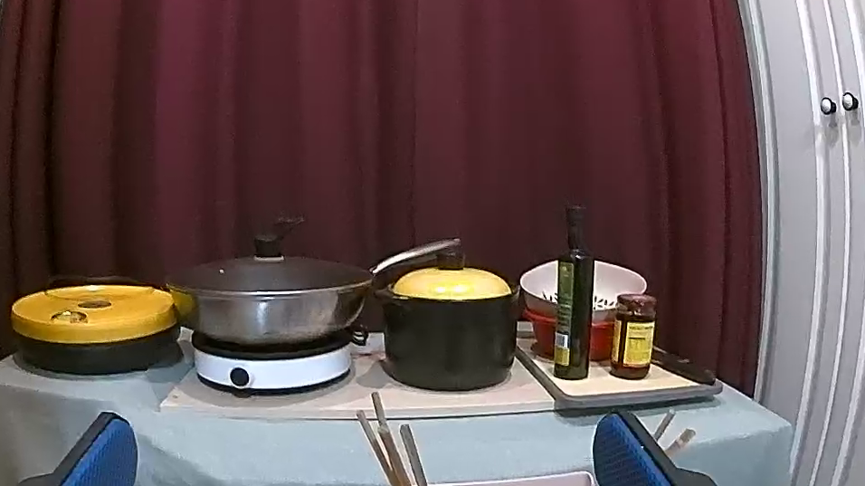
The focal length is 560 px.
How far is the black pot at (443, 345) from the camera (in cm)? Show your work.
True span: about 20.9 cm
Opposite edges: (384, 341), (515, 338)
Apparent span = sqrt((515 - 384)^2 + (341 - 338)^2) = 131 px
Distance = focal length * true span / apparent span = 560 * 20.9 / 131 = 89.3 cm
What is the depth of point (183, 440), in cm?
70.4
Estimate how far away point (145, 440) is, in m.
0.69
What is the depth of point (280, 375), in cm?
79.0
